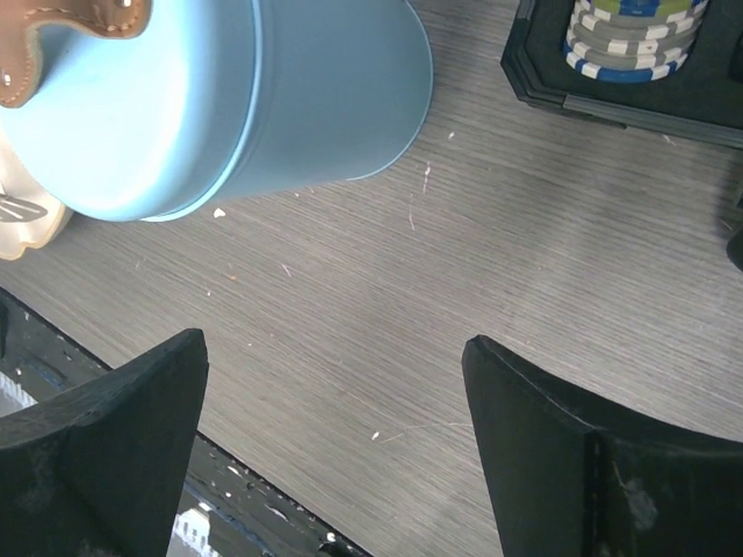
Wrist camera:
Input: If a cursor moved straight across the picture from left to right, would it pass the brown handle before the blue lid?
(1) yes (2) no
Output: 1
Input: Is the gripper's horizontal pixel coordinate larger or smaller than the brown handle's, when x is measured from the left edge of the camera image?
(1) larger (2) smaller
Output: 1
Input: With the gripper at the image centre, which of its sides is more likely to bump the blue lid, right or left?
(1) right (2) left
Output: 2
